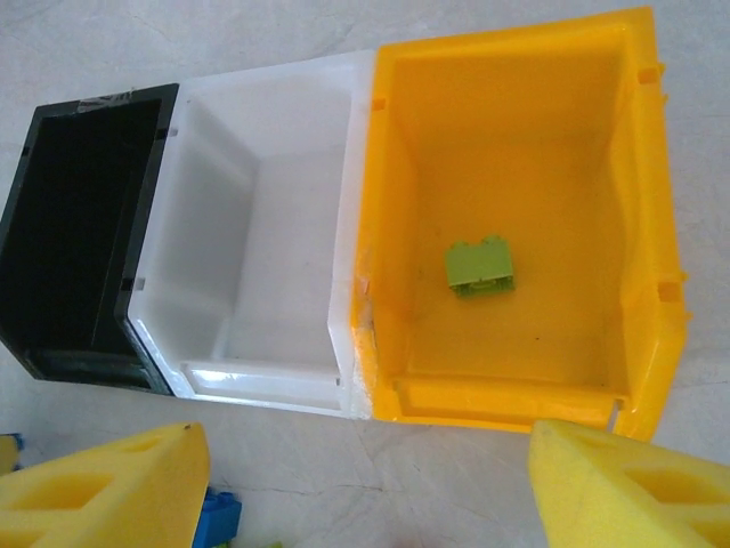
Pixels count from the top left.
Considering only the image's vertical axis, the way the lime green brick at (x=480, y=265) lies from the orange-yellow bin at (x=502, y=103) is down.
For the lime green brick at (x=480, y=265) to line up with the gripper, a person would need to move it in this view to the left.
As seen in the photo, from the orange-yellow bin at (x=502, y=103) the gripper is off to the left.
